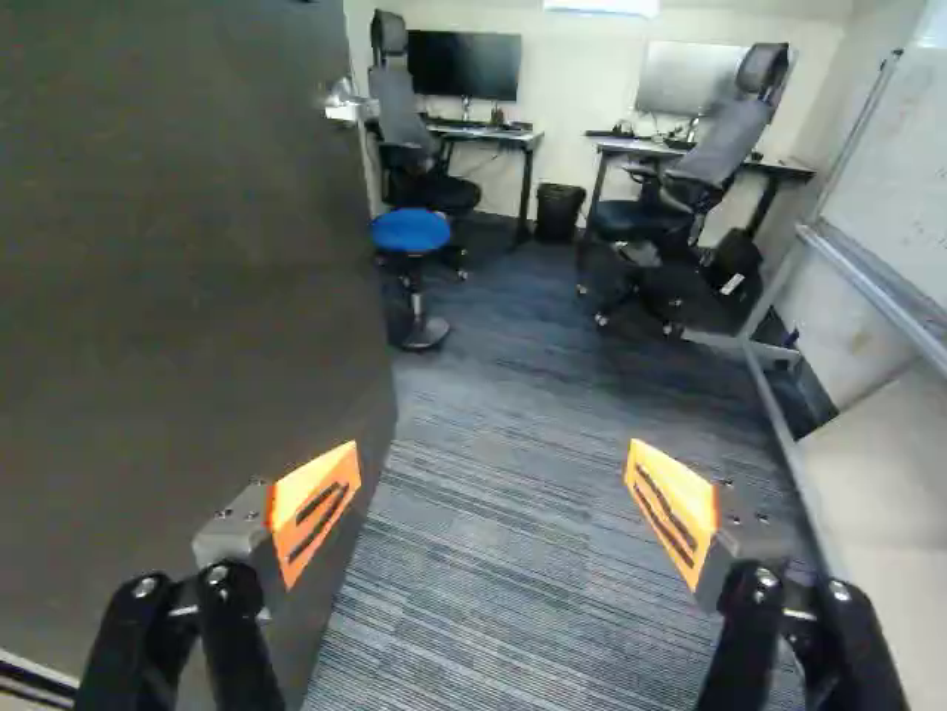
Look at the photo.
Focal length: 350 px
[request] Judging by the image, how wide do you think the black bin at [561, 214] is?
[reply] 31 cm.
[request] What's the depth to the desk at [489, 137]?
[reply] 225 cm.
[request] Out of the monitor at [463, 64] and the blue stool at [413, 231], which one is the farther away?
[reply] The monitor.
